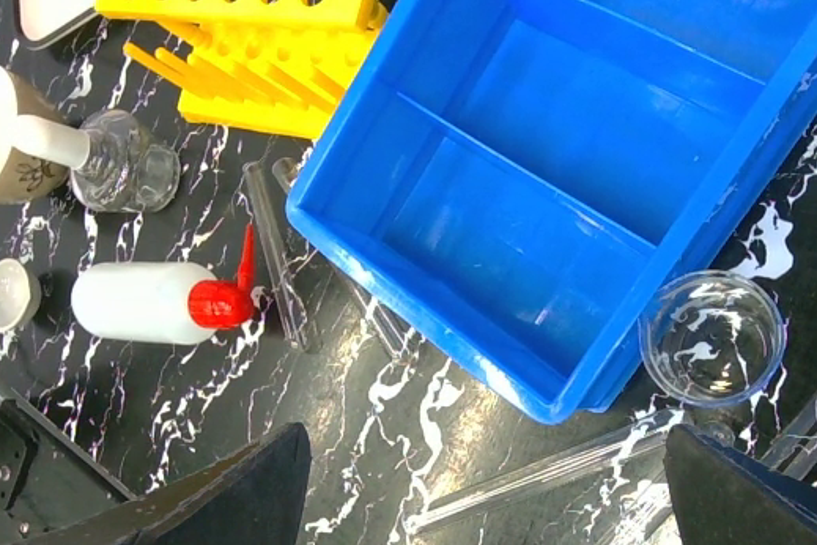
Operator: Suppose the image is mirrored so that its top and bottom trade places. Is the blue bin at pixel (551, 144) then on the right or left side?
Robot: Right
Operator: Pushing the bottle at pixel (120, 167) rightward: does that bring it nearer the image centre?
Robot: Yes
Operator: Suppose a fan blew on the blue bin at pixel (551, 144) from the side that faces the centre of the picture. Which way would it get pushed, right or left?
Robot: Right
